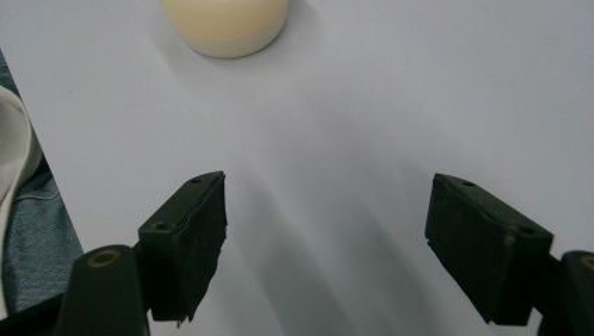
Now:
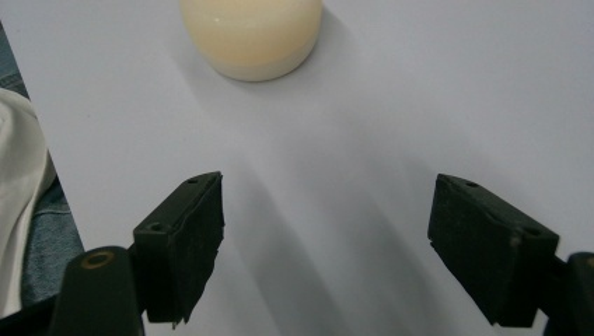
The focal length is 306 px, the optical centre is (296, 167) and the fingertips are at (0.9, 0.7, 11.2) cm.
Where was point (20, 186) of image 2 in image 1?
[1, 175]
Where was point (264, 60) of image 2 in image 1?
[235, 35]
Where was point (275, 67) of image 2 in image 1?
[247, 43]
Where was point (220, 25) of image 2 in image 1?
[193, 1]
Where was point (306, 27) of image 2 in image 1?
[274, 2]
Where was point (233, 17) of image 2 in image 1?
out of view
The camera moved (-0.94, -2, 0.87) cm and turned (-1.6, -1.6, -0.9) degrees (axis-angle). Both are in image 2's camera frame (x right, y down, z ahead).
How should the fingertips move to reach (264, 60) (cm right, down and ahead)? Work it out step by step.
Match in image 1: (235, 35)
Lens distortion: small
Corrected for the turn = (235, 35) rotated by (1.6, 1.6, 0.9) degrees = (245, 25)
Parallax in y = 25 − 60 = -35 px
Pixels from centre = 25 − 167 = -142 px
Depth = (focal length × move down − pixels from centre × move ahead) ÷ parallax = (306 × (-2) − (-142) × 0.87) ÷ (-35) = (-612 − (-123.54)) ÷ (-35) = -488.46 ÷ (-35) = 14.0 cm
Right of the camera = (x − centre x) × depth ÷ focal length = (264 − 296) × 14.0 ÷ 306 = -1.5 cm
Down from the camera = (y − centre y) × depth ÷ focal length = (60 − 167) × 14.0 ÷ 306 = -4.9 cm
Offset = (right, down, depth) − fingertips = (-1.5, -4.9, 14.0) − (0.9, 0.7, 11.2) = (-2.4, -5.6, 2.8) cm
If I closed now, would that point be between the fingertips? no
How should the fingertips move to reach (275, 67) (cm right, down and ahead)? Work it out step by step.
Match in image 1: (247, 43)
Lens distortion: small
Corrected for the turn = (247, 43) rotated by (1.6, 1.6, 0.9) degrees = (257, 33)
Parallax in y = 33 − 67 = -34 px
Pixels from centre = 33 − 167 = -134 px
Depth = (focal length × move down − pixels from centre × move ahead) ÷ parallax = (306 × (-2) − (-134) × 0.87) ÷ (-34) = (-612 − (-116.58)) ÷ (-34) = -495.42 ÷ (-34) = 14.6 cm
Right of the camera = (x − centre x) × depth ÷ focal length = (275 − 296) × 14.6 ÷ 306 = -1.0 cm
Down from the camera = (y − centre y) × depth ÷ focal length = (67 − 167) × 14.6 ÷ 306 = -4.8 cm
Offset = (right, down, depth) − fingertips = (-1.0, -4.8, 14.6) − (0.9, 0.7, 11.2) = (-1.9, -5.5, 3.4) cm
If I closed now, would that point be between the fingertips? no
